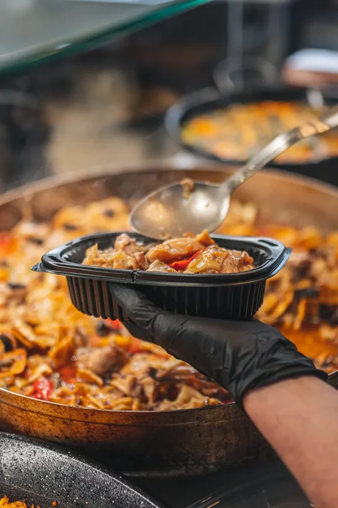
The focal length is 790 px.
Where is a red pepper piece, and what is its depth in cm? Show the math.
Pixel: (183, 262)
Endpoints: (170, 267), (201, 251)
Apparent span = sqrt((201 - 170)**2 + (267 - 251)**2) = 35 px
Actual span ~ 2.5 cm
Depth = focal length * actual span / apparent span = 790 * 2.5 / 35 = 56.4 cm
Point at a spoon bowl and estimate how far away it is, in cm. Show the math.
Pixel: (179, 211)
Endpoints: (130, 220), (228, 201)
Apparent span = sqrt((228 - 130)**2 + (220 - 201)**2) = 100 px
Actual span ~ 8.5 cm
Depth = focal length * actual span / apparent span = 790 * 8.5 / 100 = 67.2 cm
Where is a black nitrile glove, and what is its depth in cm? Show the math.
Pixel: (217, 345)
Endpoints: (112, 295), (326, 378)
Apparent span = sqrt((326 - 112)**2 + (378 - 295)**2) = 230 px
Actual span ~ 15.1 cm
Depth = focal length * actual span / apparent span = 790 * 15.1 / 230 = 51.9 cm
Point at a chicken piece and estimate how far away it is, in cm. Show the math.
Pixel: (219, 262)
Endpoints: (188, 263), (252, 259)
Apparent span = sqrt((252 - 188)**2 + (263 - 259)**2) = 64 px
Actual span ~ 4.5 cm
Depth = focal length * actual span / apparent span = 790 * 4.5 / 64 = 55.5 cm
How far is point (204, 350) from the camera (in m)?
0.524
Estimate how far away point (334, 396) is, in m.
0.498
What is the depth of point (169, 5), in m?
0.686
